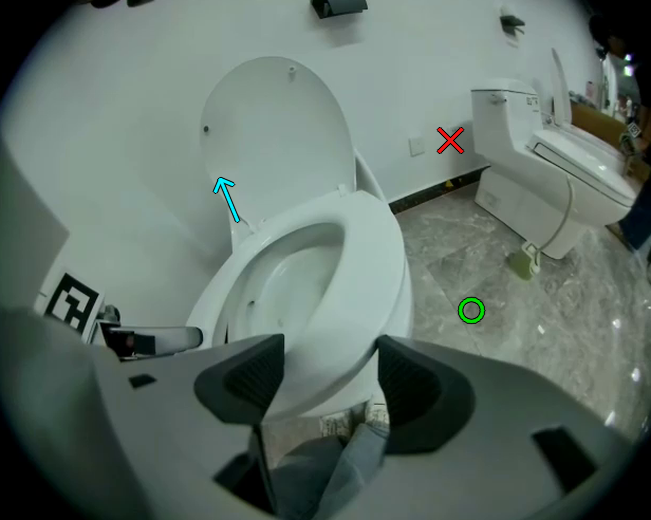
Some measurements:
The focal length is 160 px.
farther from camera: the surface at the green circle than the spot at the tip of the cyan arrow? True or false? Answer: true
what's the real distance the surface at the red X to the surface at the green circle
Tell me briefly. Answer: 85 cm or so.
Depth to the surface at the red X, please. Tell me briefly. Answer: That's 59 cm.
